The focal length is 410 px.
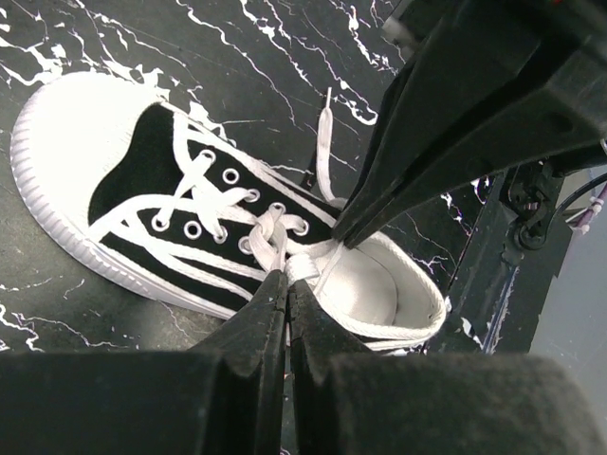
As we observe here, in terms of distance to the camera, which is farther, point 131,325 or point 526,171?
point 526,171

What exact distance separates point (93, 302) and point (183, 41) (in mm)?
169

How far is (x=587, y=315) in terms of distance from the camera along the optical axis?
18.05 inches

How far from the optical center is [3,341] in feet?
0.640

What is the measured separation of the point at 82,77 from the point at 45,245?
88mm

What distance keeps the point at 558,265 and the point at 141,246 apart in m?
0.427

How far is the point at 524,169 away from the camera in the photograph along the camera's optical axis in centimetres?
41.5

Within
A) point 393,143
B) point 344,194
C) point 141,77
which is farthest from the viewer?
point 344,194

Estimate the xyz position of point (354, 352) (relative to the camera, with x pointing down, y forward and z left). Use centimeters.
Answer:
(2.3, 7.5, -0.9)

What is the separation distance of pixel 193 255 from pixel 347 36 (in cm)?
22.9

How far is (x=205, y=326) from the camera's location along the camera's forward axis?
0.246m

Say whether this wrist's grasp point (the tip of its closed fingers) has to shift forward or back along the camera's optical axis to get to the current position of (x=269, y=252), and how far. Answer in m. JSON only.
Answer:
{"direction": "forward", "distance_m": 0.035}

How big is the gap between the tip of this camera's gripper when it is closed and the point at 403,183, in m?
0.058

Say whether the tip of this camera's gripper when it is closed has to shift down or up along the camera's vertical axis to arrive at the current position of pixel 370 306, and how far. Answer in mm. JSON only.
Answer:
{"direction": "down", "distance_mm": 32}

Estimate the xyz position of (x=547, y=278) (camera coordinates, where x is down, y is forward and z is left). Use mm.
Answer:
(53, 427, -252)

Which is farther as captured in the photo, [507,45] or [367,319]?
[367,319]

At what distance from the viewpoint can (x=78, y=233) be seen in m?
0.187

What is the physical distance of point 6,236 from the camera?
0.201 m

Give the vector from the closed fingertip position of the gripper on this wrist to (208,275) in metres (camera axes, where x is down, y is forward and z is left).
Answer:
(0.004, 0.051, 0.041)

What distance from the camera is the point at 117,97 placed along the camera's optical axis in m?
0.198

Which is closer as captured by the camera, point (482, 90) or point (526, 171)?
point (482, 90)

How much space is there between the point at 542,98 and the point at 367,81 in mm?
249

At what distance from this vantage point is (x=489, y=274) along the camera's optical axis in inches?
15.10

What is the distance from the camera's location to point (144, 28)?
248 millimetres

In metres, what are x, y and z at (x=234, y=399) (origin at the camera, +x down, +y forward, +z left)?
(0.019, 0.044, 0.007)

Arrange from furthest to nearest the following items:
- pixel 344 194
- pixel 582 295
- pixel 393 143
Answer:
1. pixel 582 295
2. pixel 344 194
3. pixel 393 143

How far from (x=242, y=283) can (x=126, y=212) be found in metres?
0.065
